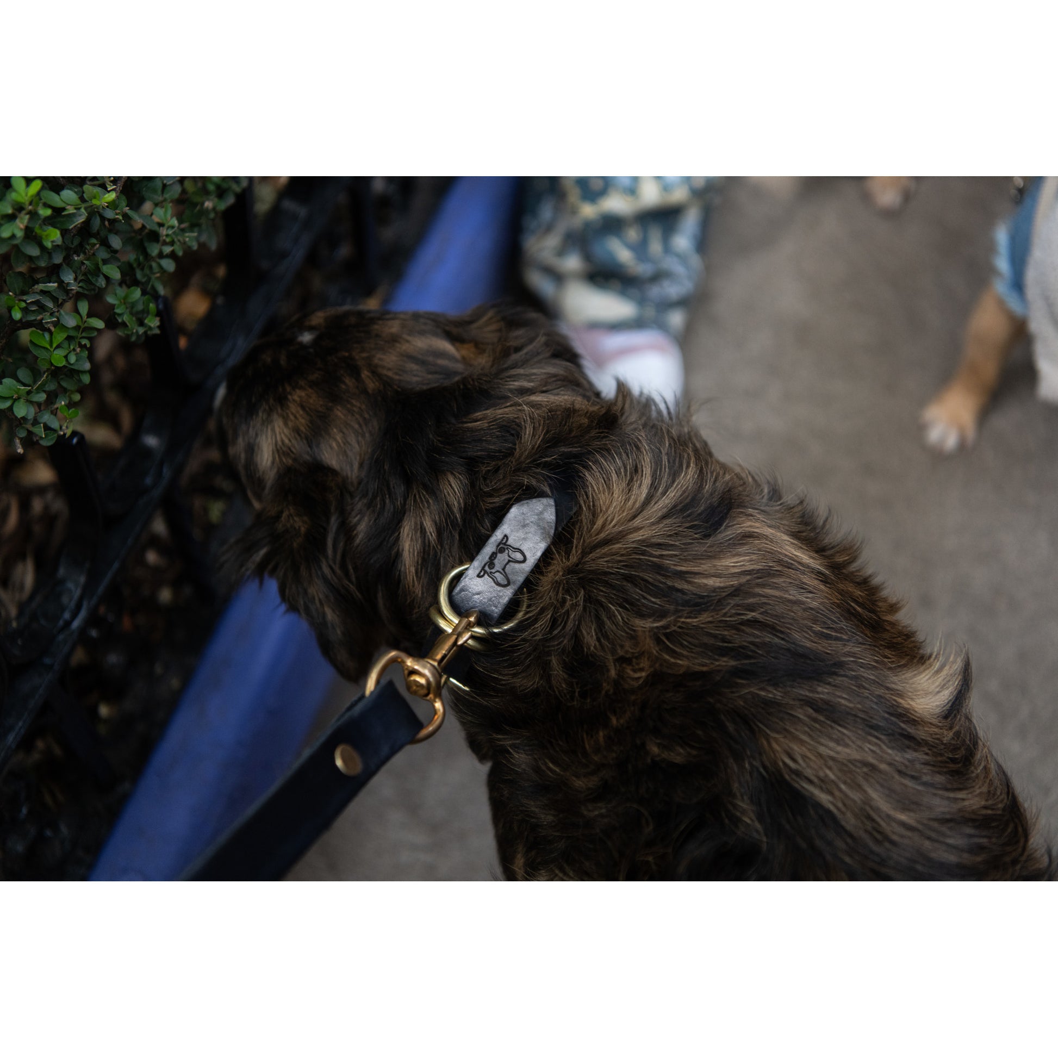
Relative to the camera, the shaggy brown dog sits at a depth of 62 centimeters.
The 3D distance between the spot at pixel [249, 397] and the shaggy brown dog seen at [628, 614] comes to 23 centimeters.
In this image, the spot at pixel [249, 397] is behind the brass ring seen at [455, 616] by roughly 10 centimeters.
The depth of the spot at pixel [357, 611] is 70 centimeters.
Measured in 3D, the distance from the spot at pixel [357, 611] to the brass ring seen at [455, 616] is 10 centimeters.
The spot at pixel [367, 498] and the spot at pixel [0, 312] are 18 centimeters apart.
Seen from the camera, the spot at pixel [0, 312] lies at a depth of 64 centimeters.
